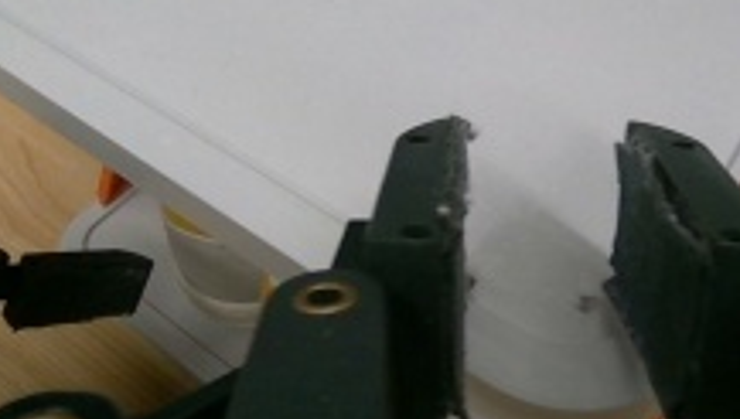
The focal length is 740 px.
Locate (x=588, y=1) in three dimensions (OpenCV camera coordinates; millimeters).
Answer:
(45, -43, 147)

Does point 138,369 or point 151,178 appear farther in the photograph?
point 138,369

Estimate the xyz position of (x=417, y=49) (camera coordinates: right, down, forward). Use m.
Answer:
(0.009, -0.031, 0.141)

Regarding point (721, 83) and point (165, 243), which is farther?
point (165, 243)

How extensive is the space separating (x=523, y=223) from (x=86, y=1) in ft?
0.357

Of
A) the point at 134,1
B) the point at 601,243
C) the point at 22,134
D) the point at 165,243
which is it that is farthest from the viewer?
the point at 22,134

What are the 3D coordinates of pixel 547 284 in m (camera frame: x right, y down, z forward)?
(0.025, 0.011, 0.102)

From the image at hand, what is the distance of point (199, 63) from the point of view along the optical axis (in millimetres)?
148

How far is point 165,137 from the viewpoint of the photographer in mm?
130

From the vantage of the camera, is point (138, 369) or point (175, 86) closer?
point (175, 86)

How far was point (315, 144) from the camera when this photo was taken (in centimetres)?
13.2

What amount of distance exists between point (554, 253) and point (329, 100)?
0.175 ft

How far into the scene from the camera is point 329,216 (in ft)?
0.389

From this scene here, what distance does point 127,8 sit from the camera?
16.0cm

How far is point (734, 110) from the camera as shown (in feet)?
0.407

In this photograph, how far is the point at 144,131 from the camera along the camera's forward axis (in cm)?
13.1

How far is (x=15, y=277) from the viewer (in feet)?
0.755

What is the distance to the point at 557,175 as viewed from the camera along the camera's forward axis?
0.371 ft

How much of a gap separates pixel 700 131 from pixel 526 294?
0.160 feet

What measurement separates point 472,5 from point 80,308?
0.168 meters

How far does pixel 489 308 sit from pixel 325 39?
2.72 inches

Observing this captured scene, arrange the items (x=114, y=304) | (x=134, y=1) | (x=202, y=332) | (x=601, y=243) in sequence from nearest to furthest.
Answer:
(x=601, y=243) → (x=134, y=1) → (x=114, y=304) → (x=202, y=332)

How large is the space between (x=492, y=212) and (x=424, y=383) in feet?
0.142
